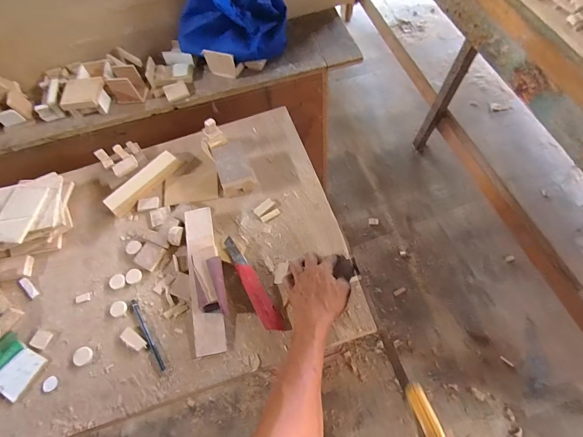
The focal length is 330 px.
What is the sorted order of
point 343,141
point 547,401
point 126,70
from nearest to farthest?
point 126,70
point 547,401
point 343,141

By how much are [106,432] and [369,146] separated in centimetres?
160.8

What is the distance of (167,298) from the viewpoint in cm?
57.7

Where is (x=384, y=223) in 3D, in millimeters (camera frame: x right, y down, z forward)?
(405, 20, 1453)

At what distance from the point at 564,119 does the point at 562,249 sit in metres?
0.692

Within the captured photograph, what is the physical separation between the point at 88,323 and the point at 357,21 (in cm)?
212.9

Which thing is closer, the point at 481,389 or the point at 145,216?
the point at 145,216

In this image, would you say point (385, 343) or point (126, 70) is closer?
point (126, 70)

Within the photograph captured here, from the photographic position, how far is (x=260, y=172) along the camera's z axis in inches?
27.45

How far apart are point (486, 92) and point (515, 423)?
59.86 inches

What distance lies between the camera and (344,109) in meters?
1.777

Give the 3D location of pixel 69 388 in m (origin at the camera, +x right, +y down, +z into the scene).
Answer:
(-0.360, 0.276, 0.529)

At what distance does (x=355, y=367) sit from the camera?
1201 millimetres

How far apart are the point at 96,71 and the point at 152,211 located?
430 millimetres

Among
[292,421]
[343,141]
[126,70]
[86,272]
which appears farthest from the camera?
[343,141]

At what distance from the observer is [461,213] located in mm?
1479

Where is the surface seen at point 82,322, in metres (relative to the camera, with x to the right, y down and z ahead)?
(-0.367, 0.182, 0.574)

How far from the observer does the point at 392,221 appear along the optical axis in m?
1.459

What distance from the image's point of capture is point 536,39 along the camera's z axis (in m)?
0.883

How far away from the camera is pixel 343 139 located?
1664mm

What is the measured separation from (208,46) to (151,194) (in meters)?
0.379

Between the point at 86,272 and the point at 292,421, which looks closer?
the point at 292,421

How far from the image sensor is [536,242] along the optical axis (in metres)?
1.162
